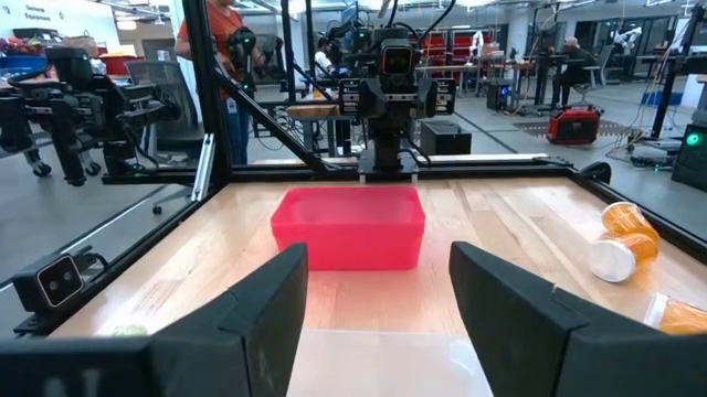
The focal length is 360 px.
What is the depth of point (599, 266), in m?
0.402
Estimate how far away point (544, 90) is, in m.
4.519
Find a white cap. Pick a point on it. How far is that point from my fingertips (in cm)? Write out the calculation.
Where the fingertips would meet: pixel (387, 259), depth ≈ 10.9 cm
White cap: pixel (612, 259), depth ≈ 38.9 cm
Ahead = object depth - fingertip depth = 38.9 - 10.9 = 28.0 cm
Right of the fingertips ≈ 27.6 cm
Down from the fingertips ≈ 4.9 cm
Straight-line distance = √(ahead² + right² + down²) = √(28.0² + 27.6² + 4.9²) = 39.6 cm
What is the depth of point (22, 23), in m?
3.246
